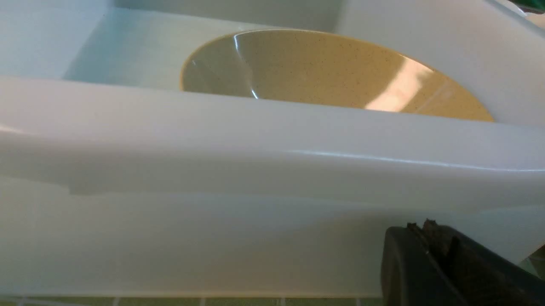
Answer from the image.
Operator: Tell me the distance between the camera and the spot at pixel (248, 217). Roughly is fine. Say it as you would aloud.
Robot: Five inches.
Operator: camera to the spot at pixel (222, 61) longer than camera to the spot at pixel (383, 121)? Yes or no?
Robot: Yes.
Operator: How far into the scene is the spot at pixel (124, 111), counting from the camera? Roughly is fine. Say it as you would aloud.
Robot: Four inches.
